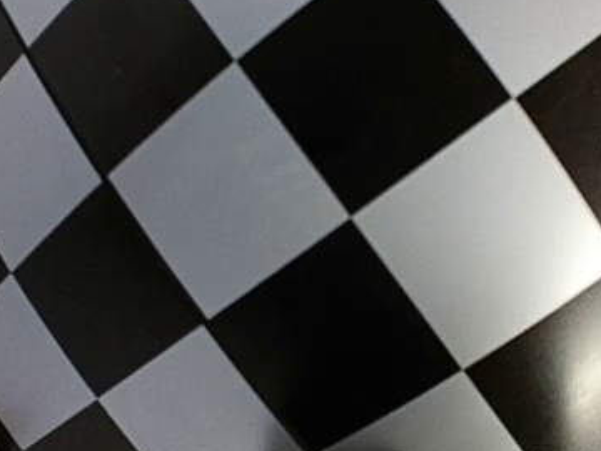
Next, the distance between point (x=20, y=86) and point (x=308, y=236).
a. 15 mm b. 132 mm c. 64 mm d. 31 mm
c. 64 mm

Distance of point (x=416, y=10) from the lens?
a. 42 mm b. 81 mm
b. 81 mm

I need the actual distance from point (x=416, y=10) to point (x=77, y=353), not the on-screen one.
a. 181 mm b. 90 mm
b. 90 mm

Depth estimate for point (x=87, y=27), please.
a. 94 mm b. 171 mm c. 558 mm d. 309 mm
a. 94 mm

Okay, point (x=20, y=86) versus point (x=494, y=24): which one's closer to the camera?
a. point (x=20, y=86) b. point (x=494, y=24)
b. point (x=494, y=24)

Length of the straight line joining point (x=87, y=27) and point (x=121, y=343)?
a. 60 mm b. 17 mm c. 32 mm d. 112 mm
a. 60 mm

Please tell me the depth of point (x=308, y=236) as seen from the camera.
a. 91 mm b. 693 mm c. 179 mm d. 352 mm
a. 91 mm

